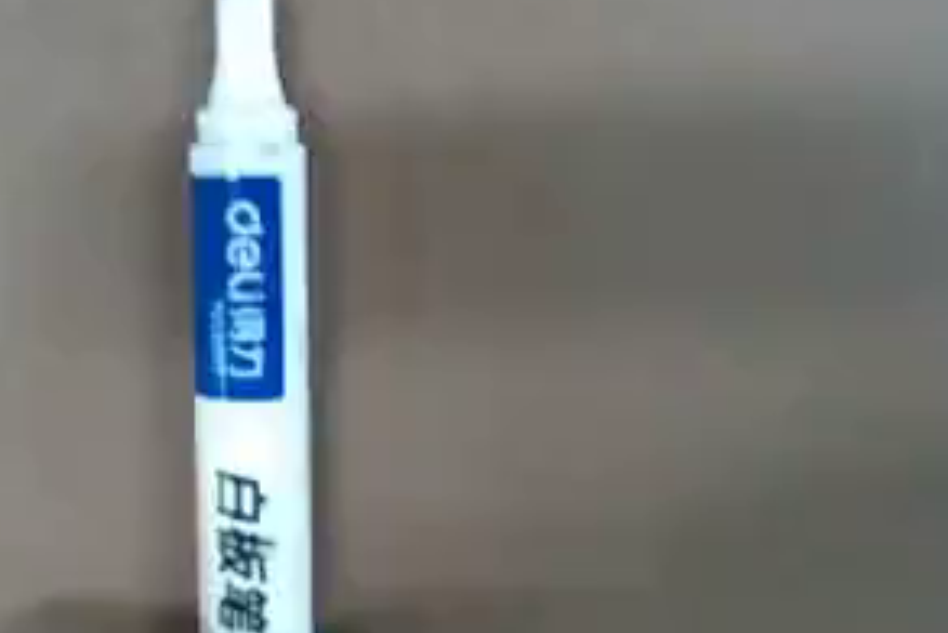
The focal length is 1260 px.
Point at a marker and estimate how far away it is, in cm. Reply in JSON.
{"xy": [245, 170], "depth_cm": 15.2}
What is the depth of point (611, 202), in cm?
16.9
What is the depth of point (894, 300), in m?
0.171
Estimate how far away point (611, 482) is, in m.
0.173
